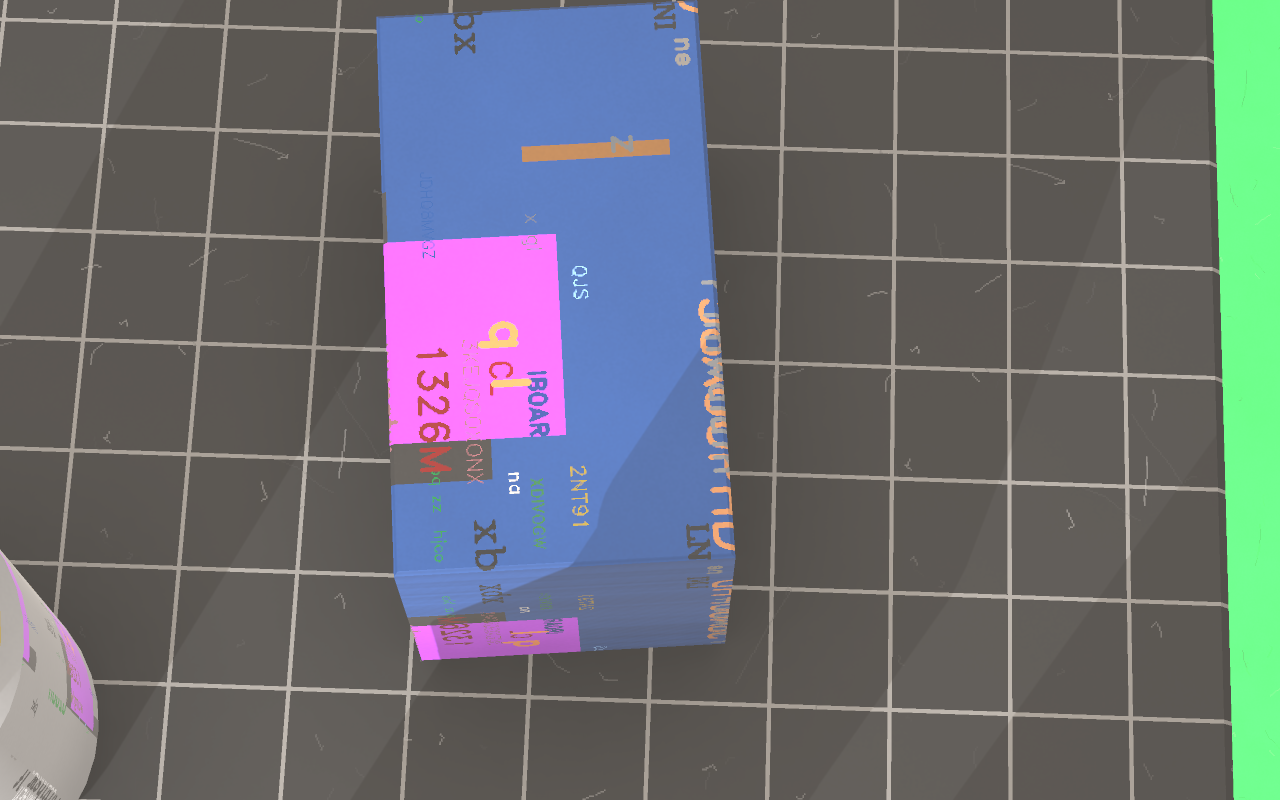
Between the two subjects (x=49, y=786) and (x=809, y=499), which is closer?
(x=49, y=786)

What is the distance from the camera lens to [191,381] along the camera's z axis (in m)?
0.620

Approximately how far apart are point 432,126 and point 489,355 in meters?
0.048

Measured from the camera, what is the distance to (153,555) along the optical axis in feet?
1.995

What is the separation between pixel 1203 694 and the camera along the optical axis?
1.965 feet

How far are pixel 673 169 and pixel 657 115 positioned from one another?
12 millimetres

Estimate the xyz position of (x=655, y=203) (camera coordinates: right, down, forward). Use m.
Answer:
(0.003, -0.038, 0.554)

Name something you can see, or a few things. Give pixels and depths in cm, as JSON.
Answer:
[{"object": "box", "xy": [553, 331], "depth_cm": 54.6}]

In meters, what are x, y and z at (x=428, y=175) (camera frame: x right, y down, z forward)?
(-0.041, -0.043, 0.556)

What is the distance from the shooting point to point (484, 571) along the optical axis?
20.98 inches

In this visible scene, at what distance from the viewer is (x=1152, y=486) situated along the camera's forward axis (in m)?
0.613

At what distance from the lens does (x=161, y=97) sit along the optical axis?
64.0cm

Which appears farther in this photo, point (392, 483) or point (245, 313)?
point (245, 313)

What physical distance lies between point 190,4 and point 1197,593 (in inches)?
10.13

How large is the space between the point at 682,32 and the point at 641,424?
0.081 m

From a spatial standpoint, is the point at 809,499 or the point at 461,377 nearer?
the point at 461,377

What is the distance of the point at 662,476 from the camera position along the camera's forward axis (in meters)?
0.538

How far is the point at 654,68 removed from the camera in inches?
22.16
